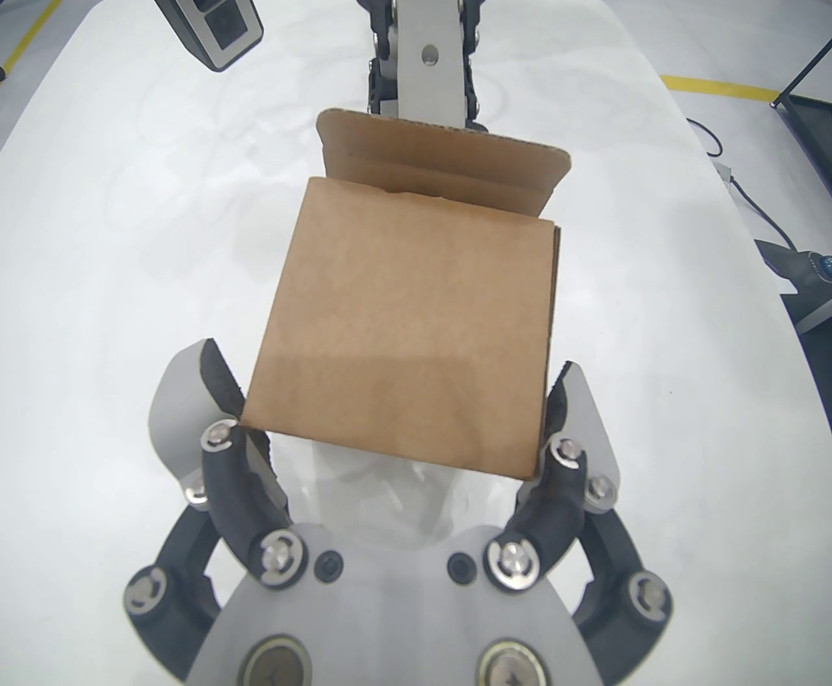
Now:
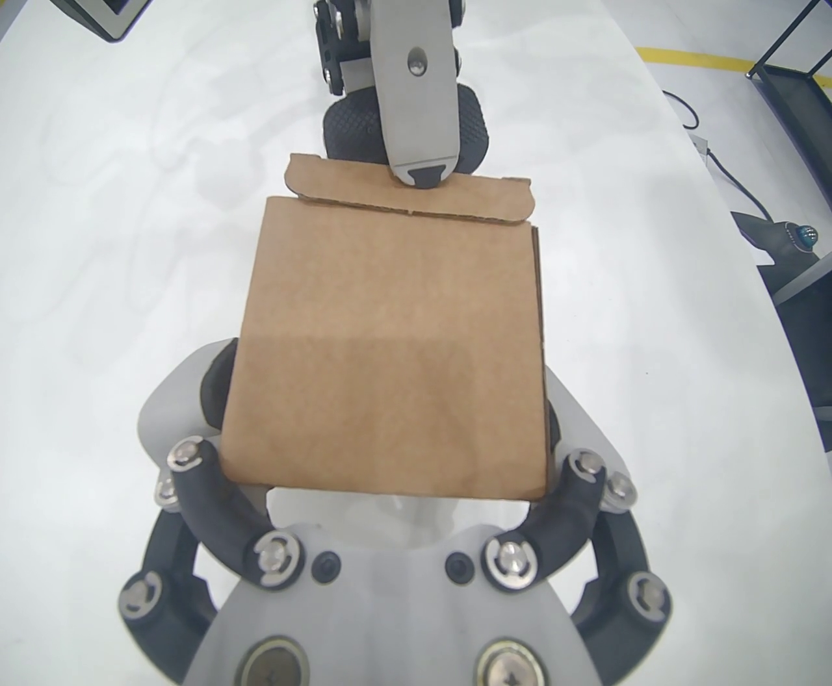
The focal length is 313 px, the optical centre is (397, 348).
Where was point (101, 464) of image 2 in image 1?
[141, 446]
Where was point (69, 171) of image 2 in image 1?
[125, 174]
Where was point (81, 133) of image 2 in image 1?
[137, 139]
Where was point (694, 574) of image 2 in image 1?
[709, 591]
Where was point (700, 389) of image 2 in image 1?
[719, 409]
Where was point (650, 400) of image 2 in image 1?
[670, 417]
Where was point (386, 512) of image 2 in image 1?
[408, 509]
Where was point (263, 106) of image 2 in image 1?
[308, 124]
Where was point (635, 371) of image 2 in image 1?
[655, 388]
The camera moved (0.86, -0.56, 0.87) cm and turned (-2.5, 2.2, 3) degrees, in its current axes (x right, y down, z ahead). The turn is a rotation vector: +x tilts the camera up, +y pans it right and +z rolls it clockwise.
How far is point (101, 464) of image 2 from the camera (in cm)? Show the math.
Match in image 1: (141, 446)
Lens distortion: too large to triangulate
Depth by eye ≈ 13.9 cm
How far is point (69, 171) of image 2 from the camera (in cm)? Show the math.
Match in image 1: (125, 174)
Lens distortion: too large to triangulate
Depth by eye ≈ 18.4 cm
